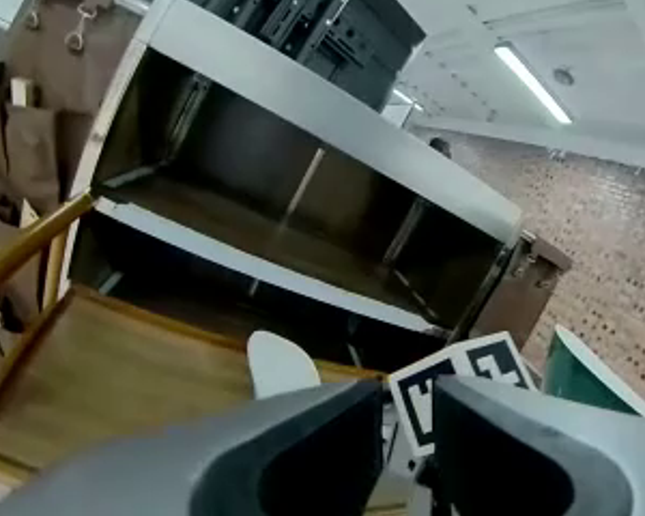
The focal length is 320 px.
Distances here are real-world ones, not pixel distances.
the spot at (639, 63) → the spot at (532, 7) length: 112.3 centimetres
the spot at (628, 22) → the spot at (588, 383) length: 282.8 centimetres
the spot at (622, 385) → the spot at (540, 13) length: 324.2 centimetres
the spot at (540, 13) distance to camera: 199.1 centimetres
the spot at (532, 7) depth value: 199.0 centimetres
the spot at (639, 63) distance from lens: 163.1 centimetres
